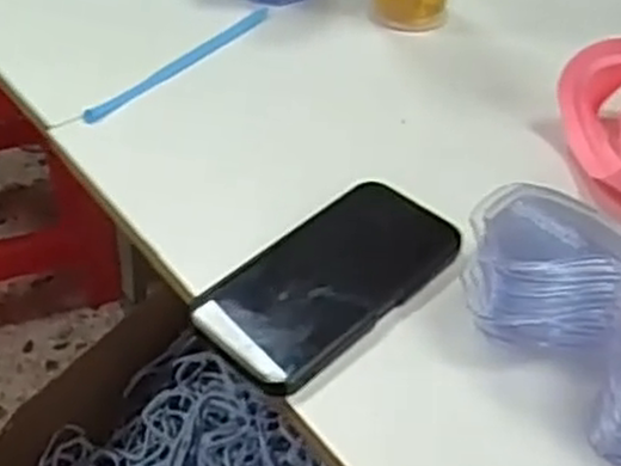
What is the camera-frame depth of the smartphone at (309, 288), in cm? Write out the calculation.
Edge pixels: (231, 358), (421, 205)
True span parallel to the image plane ~ 14.3 cm
Apparent span = sqrt((421 - 231)**2 + (358 - 205)**2) = 244 px
Focal length ~ 870 px
Distance from the camera = focal length * true span / apparent span = 870 * 14.3 / 244 = 51.0 cm
